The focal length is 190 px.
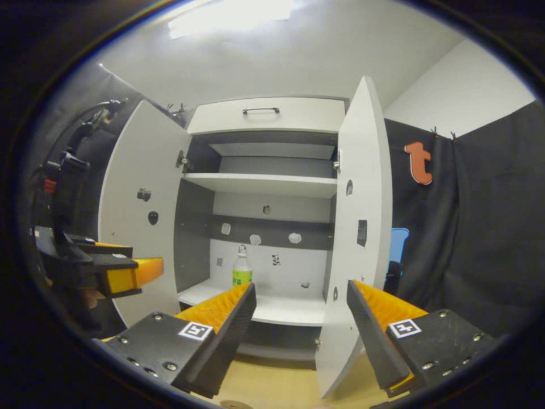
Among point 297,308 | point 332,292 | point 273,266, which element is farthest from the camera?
point 273,266

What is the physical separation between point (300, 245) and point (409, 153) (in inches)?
30.94

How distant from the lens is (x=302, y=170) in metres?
0.730

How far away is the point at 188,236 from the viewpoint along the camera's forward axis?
0.587 m

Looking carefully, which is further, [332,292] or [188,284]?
[188,284]

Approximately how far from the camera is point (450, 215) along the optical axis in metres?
0.632

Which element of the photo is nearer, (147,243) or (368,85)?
(368,85)

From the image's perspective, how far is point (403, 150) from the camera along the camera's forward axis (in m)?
0.734

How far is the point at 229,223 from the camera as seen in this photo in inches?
30.55

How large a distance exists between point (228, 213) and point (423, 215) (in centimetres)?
95.9

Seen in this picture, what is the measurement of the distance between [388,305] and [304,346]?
63.5 cm

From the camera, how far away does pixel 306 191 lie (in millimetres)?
586

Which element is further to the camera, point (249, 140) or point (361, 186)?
point (249, 140)

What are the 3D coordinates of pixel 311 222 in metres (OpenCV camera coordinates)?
(0.157, 0.083, 0.721)

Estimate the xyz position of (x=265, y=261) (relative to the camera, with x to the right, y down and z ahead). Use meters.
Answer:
(-0.035, 0.271, 0.732)

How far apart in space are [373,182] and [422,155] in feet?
2.961

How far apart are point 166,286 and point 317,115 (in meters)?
0.718

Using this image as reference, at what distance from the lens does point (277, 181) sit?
0.496m

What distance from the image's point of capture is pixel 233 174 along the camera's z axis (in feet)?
1.644

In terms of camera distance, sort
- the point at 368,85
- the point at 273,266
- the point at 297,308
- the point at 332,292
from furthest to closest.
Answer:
the point at 273,266 → the point at 297,308 → the point at 332,292 → the point at 368,85

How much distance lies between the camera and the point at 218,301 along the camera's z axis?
11.0cm

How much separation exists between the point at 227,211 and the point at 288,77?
1.869m

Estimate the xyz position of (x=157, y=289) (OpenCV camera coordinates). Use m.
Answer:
(-0.323, 0.250, 0.367)
